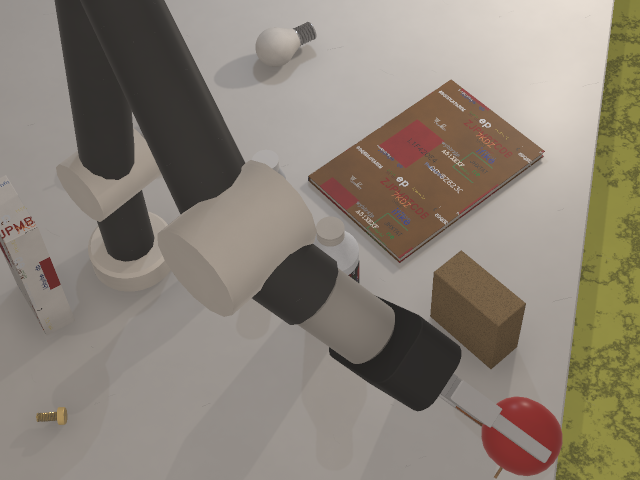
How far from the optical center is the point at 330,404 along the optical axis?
1.210 metres

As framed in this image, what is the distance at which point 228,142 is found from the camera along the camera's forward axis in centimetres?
78.5

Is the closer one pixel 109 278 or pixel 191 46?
pixel 109 278

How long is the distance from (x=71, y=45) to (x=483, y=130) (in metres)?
0.609

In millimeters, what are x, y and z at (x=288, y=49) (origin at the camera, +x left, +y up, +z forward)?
(41, 250, 1478)

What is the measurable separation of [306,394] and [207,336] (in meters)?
0.135

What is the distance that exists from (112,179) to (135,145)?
4.5 centimetres

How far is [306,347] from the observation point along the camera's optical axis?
1.253 m

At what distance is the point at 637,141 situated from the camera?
2202mm

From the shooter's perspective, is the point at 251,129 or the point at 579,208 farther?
the point at 251,129

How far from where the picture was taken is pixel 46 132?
4.777 feet

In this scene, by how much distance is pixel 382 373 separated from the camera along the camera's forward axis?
2.635 feet

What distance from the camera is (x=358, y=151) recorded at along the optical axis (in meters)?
1.404

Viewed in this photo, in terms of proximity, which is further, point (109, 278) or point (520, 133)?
point (520, 133)

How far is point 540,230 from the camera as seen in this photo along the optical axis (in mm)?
1335

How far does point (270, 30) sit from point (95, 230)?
0.368 metres

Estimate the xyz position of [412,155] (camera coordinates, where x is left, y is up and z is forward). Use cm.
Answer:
(-11.5, 10.5, 139.7)
